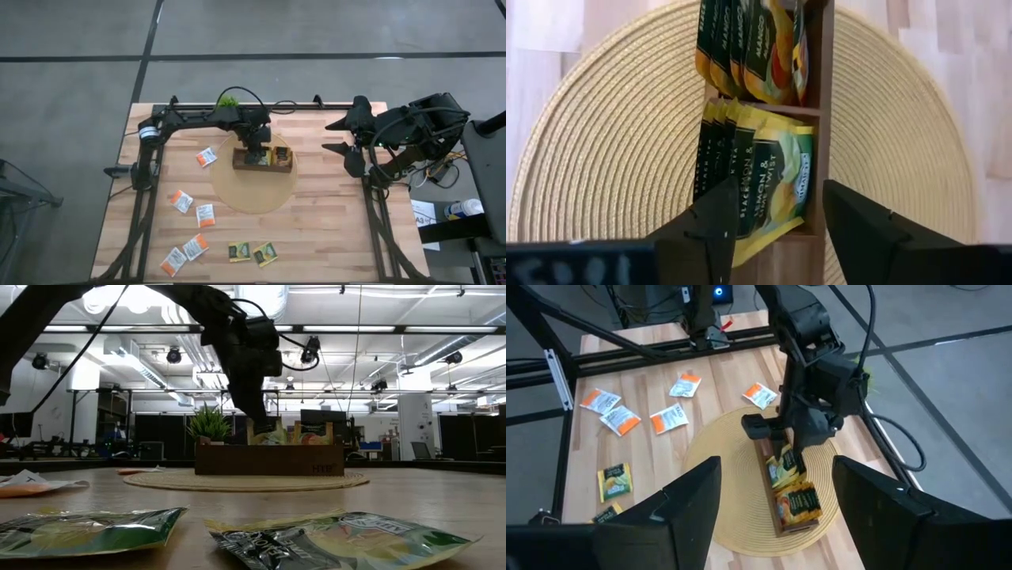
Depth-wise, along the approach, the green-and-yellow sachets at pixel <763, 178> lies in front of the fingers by 0.5 inches.
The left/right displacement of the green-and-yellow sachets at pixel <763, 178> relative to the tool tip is 0.4 inches left.
